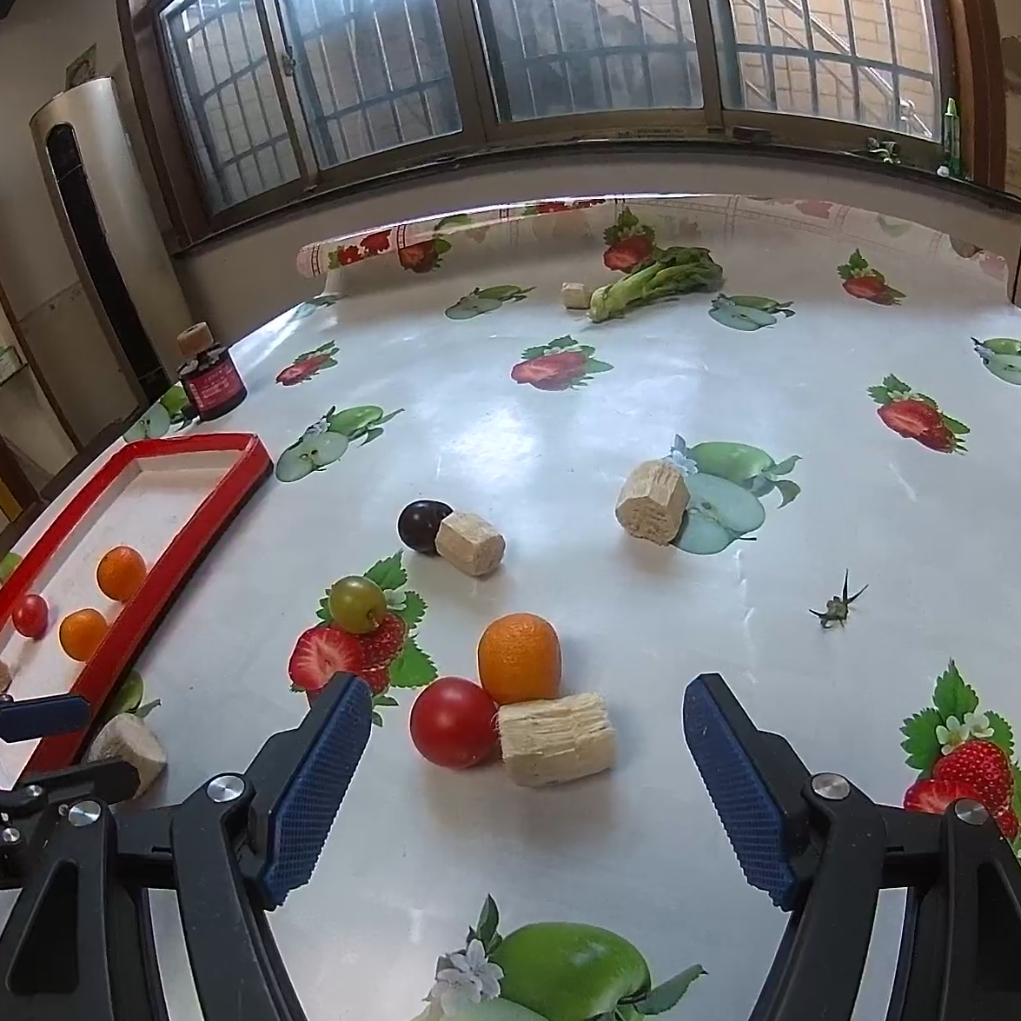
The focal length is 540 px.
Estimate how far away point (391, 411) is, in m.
0.378
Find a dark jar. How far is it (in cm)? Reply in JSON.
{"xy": [214, 386], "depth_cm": 43.5}
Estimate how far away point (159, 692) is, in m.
0.226
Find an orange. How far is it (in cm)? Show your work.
Pixel: (518, 648)
Opposite edges: (513, 613), (524, 700)
Apparent size = sqrt((524 - 513)^2 + (700 - 613)^2) = 88 px
Real size: about 3.2 cm
Depth = focal length * real size / apparent size = 540 * 3.2 / 88 = 19.6 cm
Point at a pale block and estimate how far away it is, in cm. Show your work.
Pixel: (556, 739)
Opposite edges: (501, 748), (614, 732)
Apparent size = sqrt((614 - 501)^2 + (748 - 732)^2) = 114 px
Real size: about 3.7 cm
Depth = focal length * real size / apparent size = 540 * 3.7 / 114 = 17.5 cm
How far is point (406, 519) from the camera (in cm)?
25.4
